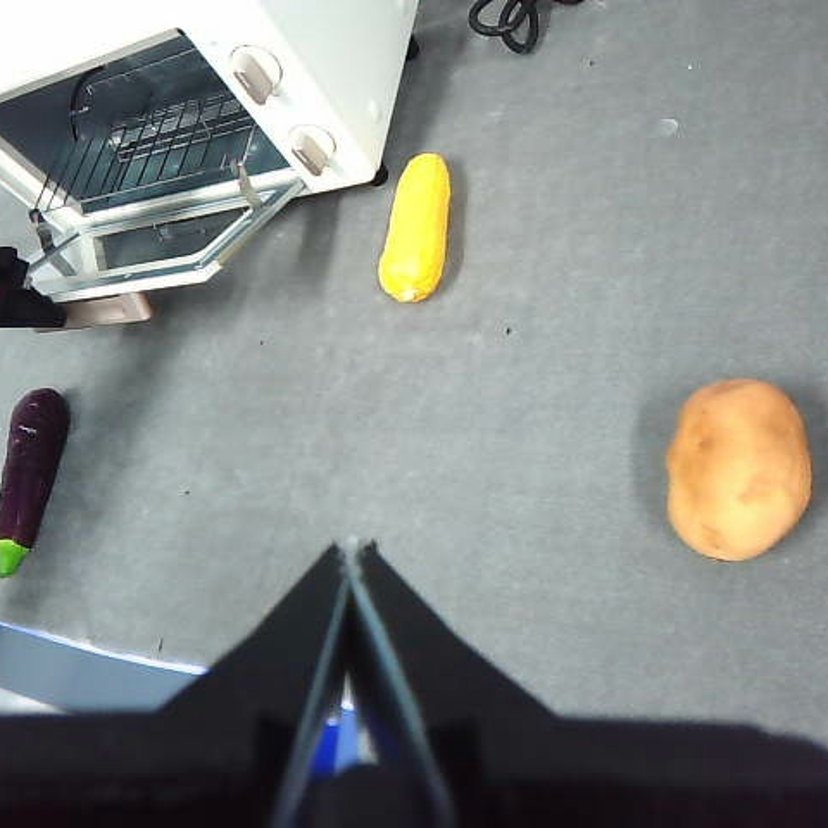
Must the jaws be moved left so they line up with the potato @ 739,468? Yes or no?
No.
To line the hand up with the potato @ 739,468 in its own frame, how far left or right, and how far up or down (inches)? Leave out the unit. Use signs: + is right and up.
(7.0, -3.3)
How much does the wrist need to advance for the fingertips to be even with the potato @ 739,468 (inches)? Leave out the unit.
8.4
